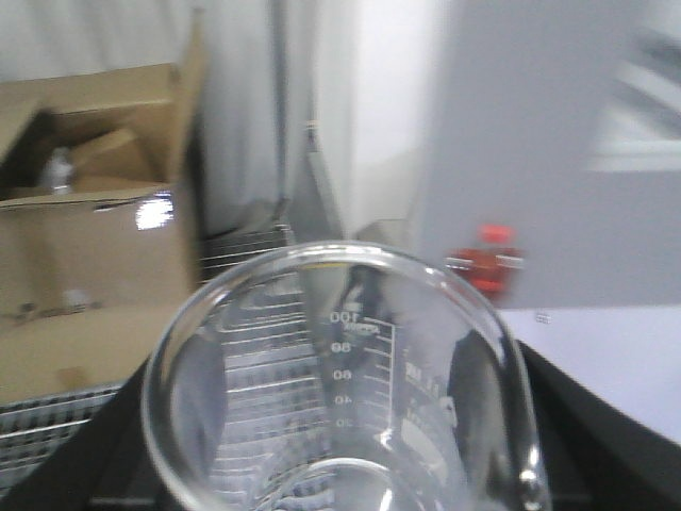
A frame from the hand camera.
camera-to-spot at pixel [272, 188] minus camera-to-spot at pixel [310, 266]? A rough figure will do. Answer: 1.47 metres
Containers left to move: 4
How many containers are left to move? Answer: 4 containers
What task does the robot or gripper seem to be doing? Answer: It seems to be handling or moving a clear measuring container.
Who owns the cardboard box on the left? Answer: The photo can't tell us.
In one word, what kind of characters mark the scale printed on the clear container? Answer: Numbers
